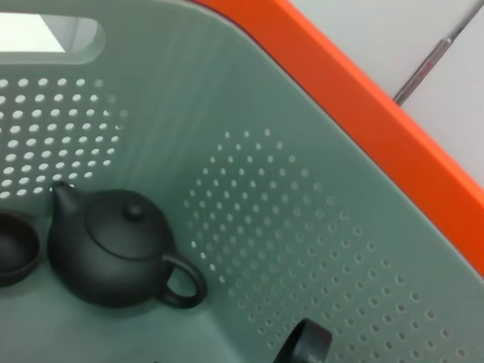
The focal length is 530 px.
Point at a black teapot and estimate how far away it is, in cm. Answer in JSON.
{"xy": [112, 253], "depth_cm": 31.2}
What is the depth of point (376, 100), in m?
0.242
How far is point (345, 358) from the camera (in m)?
0.289
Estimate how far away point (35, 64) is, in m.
0.264
